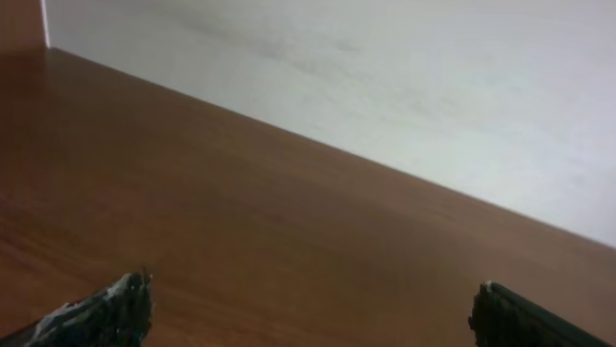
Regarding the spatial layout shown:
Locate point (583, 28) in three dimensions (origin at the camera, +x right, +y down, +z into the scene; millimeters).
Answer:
(399, -210, 489)

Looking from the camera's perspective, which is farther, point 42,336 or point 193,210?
point 193,210

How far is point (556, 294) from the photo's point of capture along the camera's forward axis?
44.1cm

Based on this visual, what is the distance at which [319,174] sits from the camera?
0.53 m

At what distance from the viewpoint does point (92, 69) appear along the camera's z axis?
62.2cm

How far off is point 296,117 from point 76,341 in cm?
57.0

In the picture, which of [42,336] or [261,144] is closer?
[42,336]

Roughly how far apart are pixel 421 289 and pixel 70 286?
0.33m

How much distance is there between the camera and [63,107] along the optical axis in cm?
48.4

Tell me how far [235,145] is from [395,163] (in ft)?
0.94

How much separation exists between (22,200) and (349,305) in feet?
1.05

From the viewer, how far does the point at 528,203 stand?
2.022 ft

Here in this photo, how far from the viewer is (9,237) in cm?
28.9

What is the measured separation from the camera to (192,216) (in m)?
0.37

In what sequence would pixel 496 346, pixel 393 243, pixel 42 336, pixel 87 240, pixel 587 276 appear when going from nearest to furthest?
pixel 42 336
pixel 496 346
pixel 87 240
pixel 393 243
pixel 587 276

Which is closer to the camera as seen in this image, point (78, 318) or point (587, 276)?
point (78, 318)

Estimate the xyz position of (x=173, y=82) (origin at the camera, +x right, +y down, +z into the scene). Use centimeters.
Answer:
(-24.1, -16.4, 63.2)

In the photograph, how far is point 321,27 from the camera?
550mm

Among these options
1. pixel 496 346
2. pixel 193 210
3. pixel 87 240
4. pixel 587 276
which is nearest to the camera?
pixel 496 346

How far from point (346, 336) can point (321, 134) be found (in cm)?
39.1

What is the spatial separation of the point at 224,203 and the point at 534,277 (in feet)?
1.39

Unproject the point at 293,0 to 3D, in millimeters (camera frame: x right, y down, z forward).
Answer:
(-22, -268, 540)

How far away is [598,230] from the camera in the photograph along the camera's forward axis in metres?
0.61
